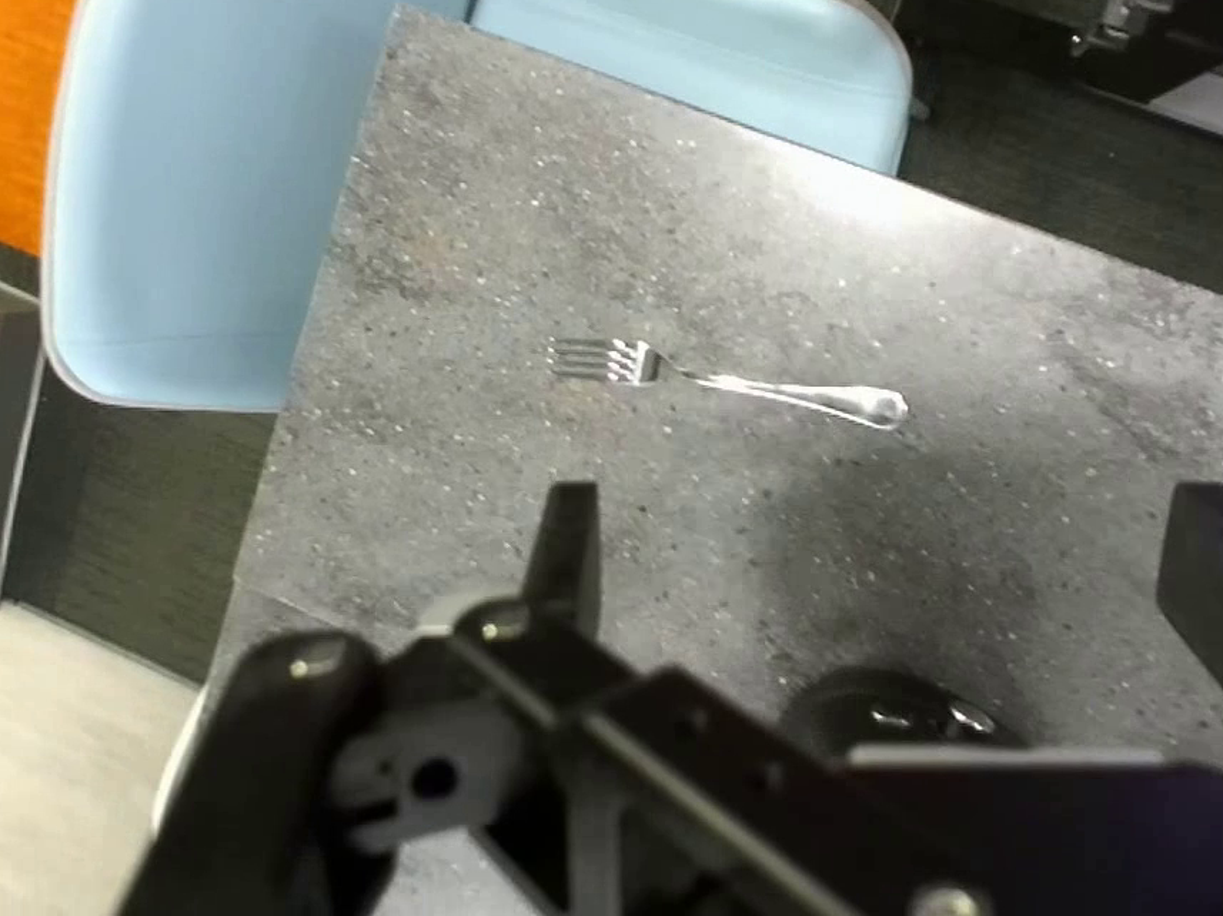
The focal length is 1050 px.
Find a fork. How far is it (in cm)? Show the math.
Pixel: (612, 361)
Edge pixels: (549, 350), (906, 408)
Apparent span = sqrt((906 - 549)**2 + (408 - 350)**2) = 362 px
True span ~ 21.0 cm
Depth = focal length * true span / apparent span = 1050 * 21.0 / 362 = 60.9 cm
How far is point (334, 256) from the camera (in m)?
0.65
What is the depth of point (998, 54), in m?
1.47
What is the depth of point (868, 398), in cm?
58.3
